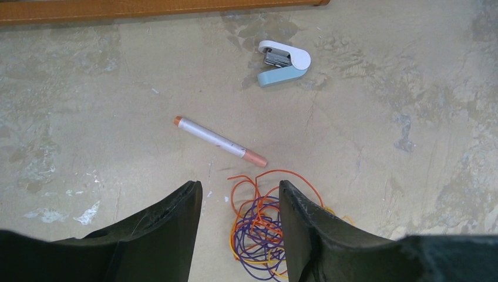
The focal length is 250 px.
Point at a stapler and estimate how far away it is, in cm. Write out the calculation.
Pixel: (289, 58)
Endpoints: (265, 63), (309, 65)
Size in pixels = √((309 − 265)² + (65 − 63)²) = 44 px
Real size ≈ 5.5 cm
Distance from the camera = focal length × real size ÷ size in pixels = 250 × 5.5 ÷ 44 = 31.2 cm
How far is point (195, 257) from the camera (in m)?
0.303
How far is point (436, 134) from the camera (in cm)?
38.2
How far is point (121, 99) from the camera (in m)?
0.293
